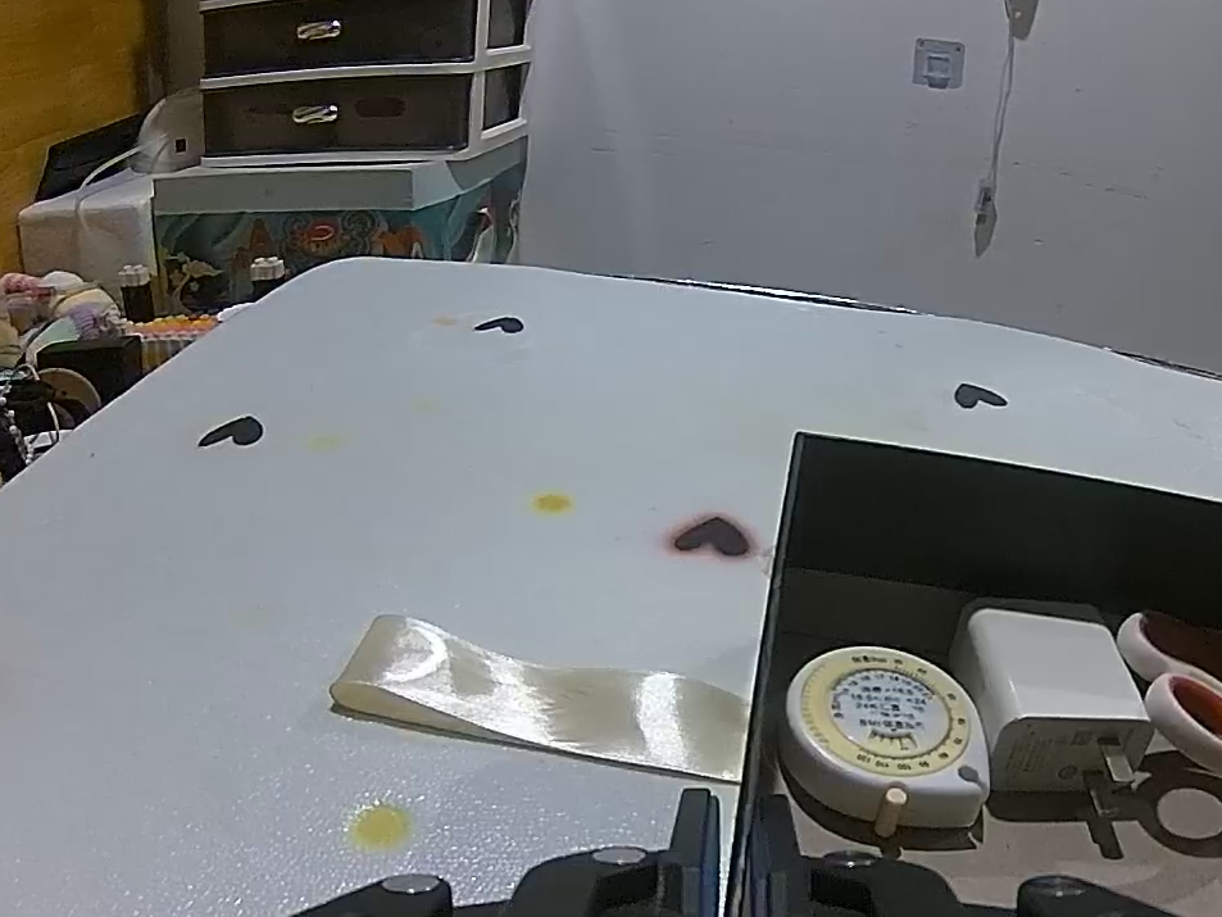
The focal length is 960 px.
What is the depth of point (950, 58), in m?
0.93
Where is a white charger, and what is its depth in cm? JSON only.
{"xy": [1057, 699], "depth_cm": 23.8}
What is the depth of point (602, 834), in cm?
22.7
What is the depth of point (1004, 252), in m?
1.05
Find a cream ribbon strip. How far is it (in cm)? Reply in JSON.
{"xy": [408, 671], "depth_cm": 25.8}
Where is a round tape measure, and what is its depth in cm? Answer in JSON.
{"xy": [871, 717], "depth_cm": 24.1}
